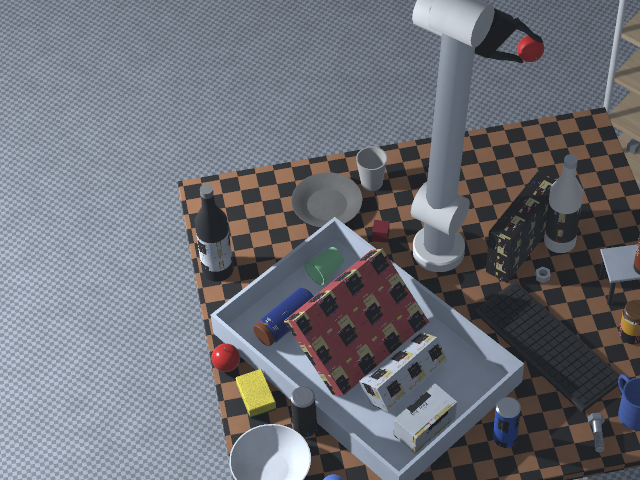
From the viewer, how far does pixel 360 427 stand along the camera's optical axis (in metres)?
3.565

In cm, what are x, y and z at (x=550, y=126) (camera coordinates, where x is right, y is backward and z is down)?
(58.8, -409.3, -28.9)

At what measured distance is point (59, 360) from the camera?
4.706 meters

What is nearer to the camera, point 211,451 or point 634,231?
point 634,231

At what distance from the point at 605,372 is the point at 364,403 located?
21.55 inches

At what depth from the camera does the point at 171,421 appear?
456.4 cm

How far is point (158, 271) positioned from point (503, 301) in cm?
147.0

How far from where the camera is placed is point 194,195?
3.996 m

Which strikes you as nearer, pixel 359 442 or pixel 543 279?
pixel 359 442

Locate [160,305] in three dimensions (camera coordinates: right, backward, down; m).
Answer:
(-0.478, -4.814, 0.196)

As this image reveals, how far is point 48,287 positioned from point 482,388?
1.740 m

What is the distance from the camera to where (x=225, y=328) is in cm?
365.9

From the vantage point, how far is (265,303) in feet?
12.408

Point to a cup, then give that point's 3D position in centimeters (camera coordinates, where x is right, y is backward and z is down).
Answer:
(371,167), at (12.8, -399.4, -18.0)

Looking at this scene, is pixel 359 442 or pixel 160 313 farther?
pixel 160 313

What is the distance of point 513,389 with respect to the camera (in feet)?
11.856

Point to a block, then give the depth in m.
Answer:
(380, 231), 3.858 m

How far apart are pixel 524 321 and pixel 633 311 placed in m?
0.255

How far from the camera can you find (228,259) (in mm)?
3789
